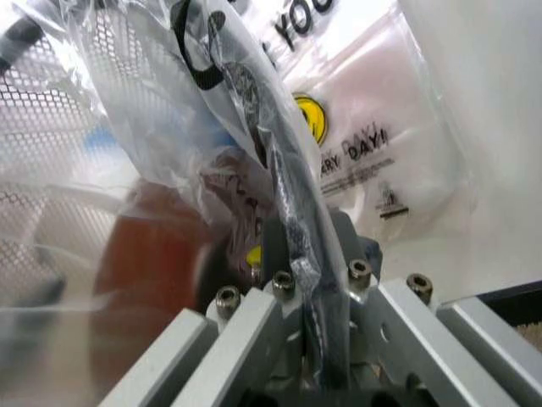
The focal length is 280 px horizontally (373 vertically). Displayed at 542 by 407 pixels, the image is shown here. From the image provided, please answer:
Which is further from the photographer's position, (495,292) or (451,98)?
(495,292)

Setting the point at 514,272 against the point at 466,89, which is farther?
the point at 514,272

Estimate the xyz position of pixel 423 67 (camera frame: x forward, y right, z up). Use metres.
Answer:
(0.270, 0.154, 0.102)

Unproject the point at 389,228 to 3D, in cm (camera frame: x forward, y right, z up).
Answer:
(36.3, 16.2, -2.3)

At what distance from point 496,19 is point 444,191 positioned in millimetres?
140

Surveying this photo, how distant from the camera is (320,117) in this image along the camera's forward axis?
360mm

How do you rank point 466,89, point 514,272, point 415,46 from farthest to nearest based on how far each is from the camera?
point 514,272
point 466,89
point 415,46

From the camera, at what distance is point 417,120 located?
292 mm

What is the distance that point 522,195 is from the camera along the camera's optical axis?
13.10 inches

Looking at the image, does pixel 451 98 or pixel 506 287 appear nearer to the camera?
pixel 451 98

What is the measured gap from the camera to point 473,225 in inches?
14.71

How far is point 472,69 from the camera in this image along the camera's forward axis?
305mm

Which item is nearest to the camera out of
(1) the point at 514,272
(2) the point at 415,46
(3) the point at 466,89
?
(2) the point at 415,46

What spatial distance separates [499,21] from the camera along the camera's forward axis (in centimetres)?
28.0

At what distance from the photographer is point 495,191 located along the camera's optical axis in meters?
0.344

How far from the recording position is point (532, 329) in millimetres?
385

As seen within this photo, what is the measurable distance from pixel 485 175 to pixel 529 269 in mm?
122

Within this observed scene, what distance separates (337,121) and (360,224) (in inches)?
4.78

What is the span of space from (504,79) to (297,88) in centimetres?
22.9

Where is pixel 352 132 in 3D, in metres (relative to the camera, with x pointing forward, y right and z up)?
(0.342, 0.105, 0.067)

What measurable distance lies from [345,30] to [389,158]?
0.121 m

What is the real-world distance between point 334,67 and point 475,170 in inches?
8.17

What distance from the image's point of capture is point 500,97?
30.4cm
